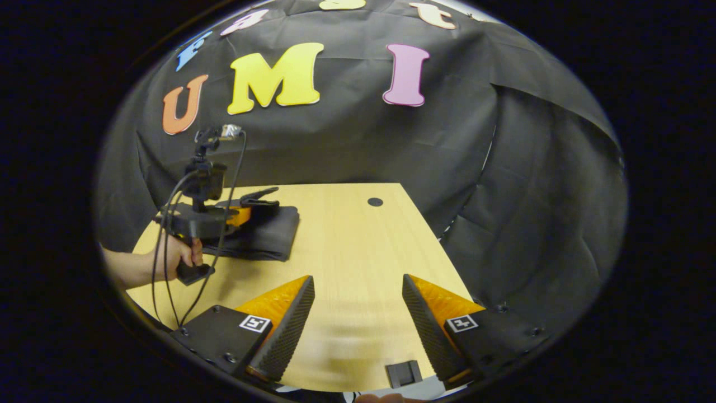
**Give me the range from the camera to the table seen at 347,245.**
45.5 centimetres

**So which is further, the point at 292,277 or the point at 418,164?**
The point at 418,164

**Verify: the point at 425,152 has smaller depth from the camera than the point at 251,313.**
No

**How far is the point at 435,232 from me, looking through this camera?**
91.1 centimetres

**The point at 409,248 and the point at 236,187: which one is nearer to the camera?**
The point at 409,248

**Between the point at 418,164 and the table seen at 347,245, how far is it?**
45.9 centimetres

